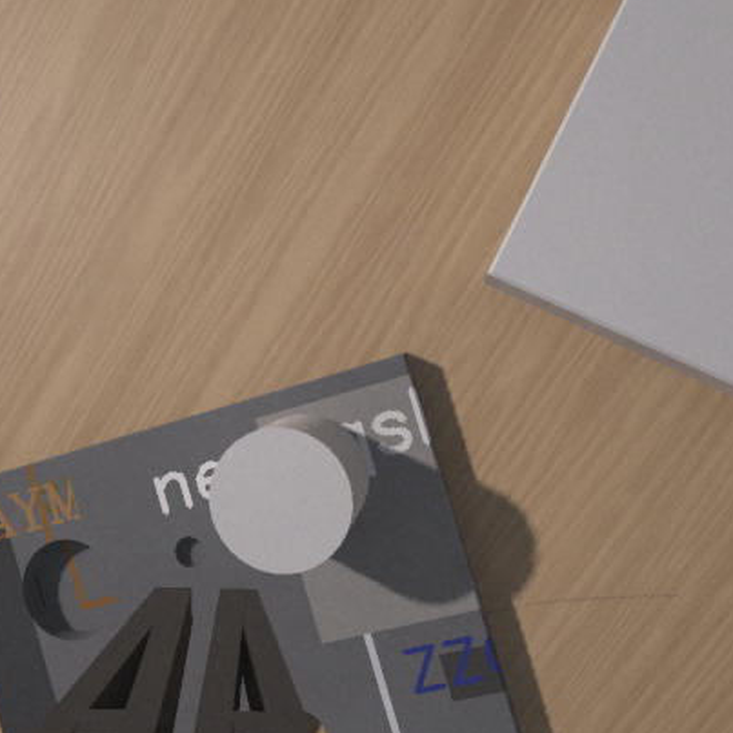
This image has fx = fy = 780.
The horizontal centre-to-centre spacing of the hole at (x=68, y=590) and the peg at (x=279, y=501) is 0.073 m.
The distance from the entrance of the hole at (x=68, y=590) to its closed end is 0.007 m.
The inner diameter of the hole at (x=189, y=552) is 0.008 m.
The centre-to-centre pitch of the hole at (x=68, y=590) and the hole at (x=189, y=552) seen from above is 0.036 m.
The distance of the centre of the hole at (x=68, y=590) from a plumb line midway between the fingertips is 0.077 m.
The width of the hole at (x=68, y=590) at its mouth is 0.028 m.
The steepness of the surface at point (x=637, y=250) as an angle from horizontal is 0 degrees.
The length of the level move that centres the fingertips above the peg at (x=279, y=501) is 0.005 m.
